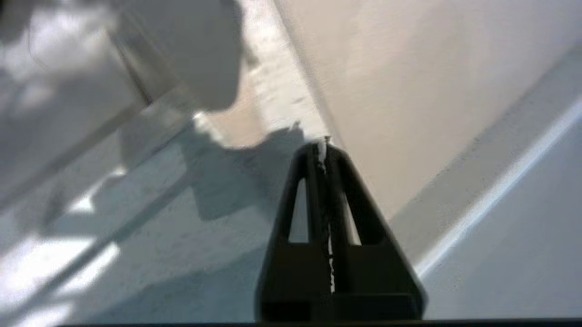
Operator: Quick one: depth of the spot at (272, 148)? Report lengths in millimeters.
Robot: 143 millimeters
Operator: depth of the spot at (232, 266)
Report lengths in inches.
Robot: 6.6 inches
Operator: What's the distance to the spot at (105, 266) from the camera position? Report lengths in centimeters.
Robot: 12.9 centimeters
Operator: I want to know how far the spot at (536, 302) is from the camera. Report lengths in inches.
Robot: 6.9 inches
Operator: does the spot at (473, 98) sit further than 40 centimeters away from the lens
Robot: nope
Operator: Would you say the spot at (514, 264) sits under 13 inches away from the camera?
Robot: yep
